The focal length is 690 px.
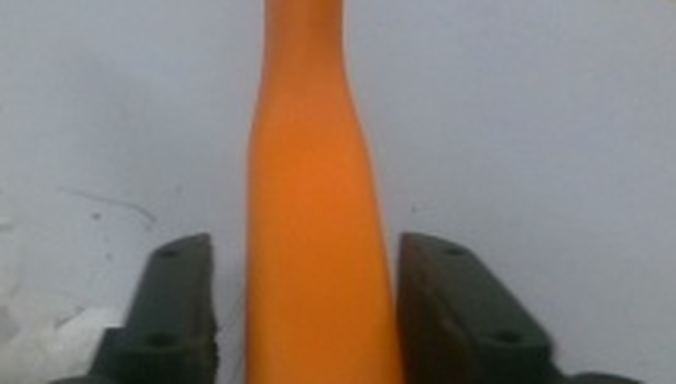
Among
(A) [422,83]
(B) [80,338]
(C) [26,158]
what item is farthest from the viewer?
(A) [422,83]

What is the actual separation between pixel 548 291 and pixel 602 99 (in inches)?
3.41

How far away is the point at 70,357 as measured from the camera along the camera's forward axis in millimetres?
155

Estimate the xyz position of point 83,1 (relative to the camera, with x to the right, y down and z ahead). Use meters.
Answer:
(-0.092, -0.069, 0.241)

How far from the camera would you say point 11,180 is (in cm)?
18.7

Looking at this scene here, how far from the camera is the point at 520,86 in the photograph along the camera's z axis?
24.7 cm

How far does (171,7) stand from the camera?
24.7 cm

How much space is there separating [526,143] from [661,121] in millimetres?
51

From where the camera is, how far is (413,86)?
239 millimetres

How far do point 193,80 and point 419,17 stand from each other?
9.1 centimetres

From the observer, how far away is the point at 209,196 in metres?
0.195

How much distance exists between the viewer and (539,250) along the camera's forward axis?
0.665 ft

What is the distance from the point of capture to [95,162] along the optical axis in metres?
0.196

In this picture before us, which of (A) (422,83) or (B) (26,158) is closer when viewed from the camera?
(B) (26,158)

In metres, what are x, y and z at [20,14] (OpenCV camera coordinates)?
(-0.111, -0.063, 0.233)

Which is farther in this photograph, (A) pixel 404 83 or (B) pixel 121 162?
(A) pixel 404 83

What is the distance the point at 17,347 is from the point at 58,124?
0.077 meters

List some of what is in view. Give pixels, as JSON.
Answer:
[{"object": "handle", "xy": [312, 187]}]
